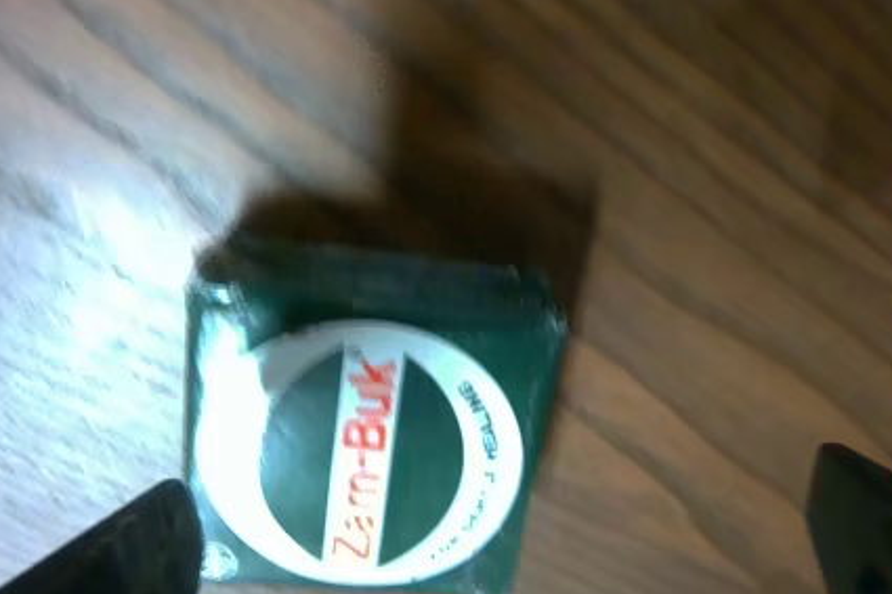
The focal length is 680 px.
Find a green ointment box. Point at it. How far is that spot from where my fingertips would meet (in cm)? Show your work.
Where the fingertips would meet: at (479, 520), depth: about 9.5 cm
Green ointment box: at (376, 357), depth: about 10.6 cm
Ahead = object depth - fingertip depth = 10.6 - 9.5 = 1.1 cm
Right of the fingertips: about -1.6 cm
Down from the fingertips: about -2.1 cm
Straight-line distance = sqrt(ahead^2 + right^2 + down^2) = sqrt(1.1^2 + (-1.6)^2 + (-2.1)^2) = 2.9 cm
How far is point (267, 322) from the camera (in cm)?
10.3
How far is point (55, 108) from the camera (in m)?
0.116
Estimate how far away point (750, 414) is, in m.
0.154
